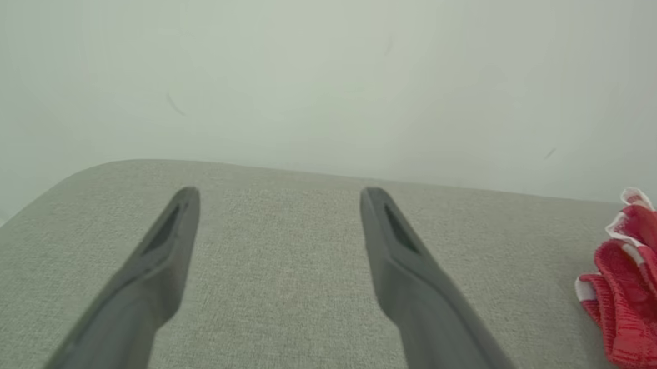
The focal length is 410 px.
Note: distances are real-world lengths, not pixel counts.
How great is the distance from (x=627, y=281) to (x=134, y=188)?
15.91 inches

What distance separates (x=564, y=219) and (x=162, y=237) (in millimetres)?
437

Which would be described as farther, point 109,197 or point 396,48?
point 396,48

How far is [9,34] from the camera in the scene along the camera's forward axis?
20.30 inches

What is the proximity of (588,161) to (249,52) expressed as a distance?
1.681 feet

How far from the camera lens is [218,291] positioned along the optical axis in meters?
0.28

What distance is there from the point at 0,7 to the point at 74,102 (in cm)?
16.5

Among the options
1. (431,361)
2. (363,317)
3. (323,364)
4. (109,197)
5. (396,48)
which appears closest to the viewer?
(431,361)

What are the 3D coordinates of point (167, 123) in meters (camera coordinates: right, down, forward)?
(-0.245, -0.093, 0.587)

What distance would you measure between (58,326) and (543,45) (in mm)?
608

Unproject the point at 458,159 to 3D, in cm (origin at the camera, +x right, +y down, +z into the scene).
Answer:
(18.9, -3.8, 62.5)

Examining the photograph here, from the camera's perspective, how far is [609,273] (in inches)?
11.15

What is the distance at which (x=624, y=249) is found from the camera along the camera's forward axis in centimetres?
28.6

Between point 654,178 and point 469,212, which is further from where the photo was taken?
point 654,178

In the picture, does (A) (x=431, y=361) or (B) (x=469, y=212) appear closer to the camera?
(A) (x=431, y=361)

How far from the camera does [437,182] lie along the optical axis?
25.32 inches

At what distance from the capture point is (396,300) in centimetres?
8.3

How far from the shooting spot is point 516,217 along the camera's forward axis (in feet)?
1.37

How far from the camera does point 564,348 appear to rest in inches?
10.73

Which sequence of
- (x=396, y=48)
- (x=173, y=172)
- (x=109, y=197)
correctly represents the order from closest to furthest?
(x=109, y=197)
(x=173, y=172)
(x=396, y=48)

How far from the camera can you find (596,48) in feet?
1.82

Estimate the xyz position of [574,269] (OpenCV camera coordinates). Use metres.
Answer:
(0.191, 0.066, 0.347)

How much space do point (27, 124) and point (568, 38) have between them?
0.80 meters
